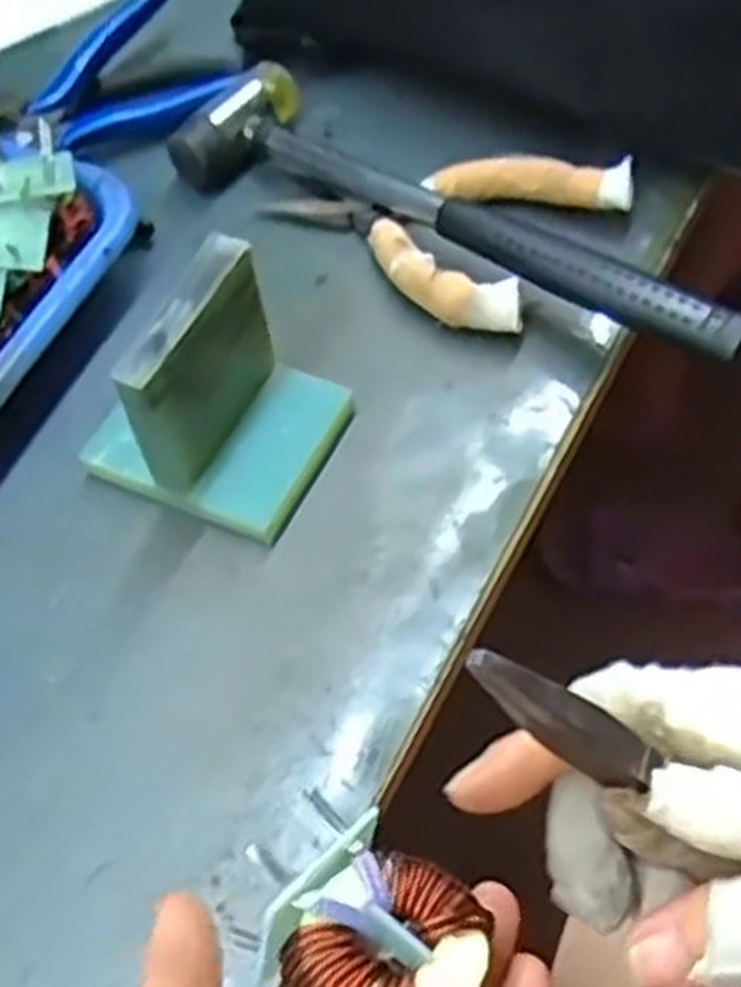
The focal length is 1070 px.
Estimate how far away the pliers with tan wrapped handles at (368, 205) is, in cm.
42.5
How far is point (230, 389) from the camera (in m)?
0.321
